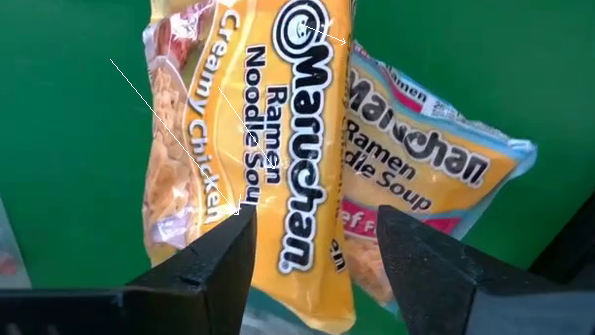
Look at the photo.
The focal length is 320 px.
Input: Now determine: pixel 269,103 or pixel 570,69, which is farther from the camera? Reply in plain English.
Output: The more distant is pixel 570,69.
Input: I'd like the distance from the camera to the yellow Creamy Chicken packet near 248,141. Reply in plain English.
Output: 12.4 centimeters from the camera.
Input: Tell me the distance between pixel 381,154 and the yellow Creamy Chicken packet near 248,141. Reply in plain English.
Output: About 5.6 centimeters apart.
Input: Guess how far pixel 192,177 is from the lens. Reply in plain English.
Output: I'd estimate 13.8 centimeters.
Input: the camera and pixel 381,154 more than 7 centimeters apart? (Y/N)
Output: Y
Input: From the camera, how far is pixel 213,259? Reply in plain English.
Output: I'd estimate 6.8 centimeters.
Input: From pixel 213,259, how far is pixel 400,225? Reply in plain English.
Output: The distance is about 5.2 centimeters.
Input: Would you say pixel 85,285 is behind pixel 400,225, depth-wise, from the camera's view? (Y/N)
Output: Y
